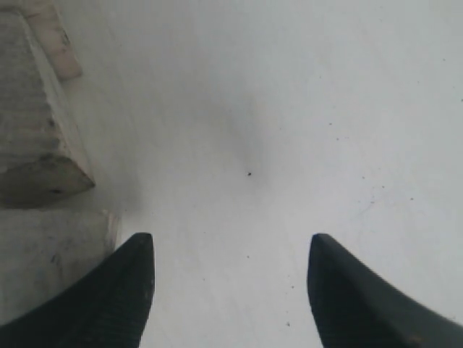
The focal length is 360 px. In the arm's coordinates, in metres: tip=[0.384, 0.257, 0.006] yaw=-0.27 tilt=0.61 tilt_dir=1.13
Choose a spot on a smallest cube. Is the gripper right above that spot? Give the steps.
Smallest cube: pixel (51, 262)
Going straight down, the gripper lands at: (219, 253)
Offset right in the image ≈ -0.051 m
Offset up in the image ≈ -0.003 m
Image right, in the arm's axes = (cos(yaw), sin(yaw)) = (cos(-0.27), sin(-0.27)) = (0.964, -0.267)
Image up, in the arm's axes = (-sin(yaw), cos(yaw)) = (0.267, 0.964)
Move = offset right · image right + offset up · image up = -0.051 · (0.964, -0.267) + (-0.003) · (0.267, 0.964) = (-0.050, 0.011) m
Goal = tip + move = (0.384, 0.257) + (-0.050, 0.011) = (0.334, 0.268) m
Distance to move = √((-0.050)² + 0.011²) = 0.051 m
Lined up (within 0.02 m)? 0.051 ≥ 0.02, so no
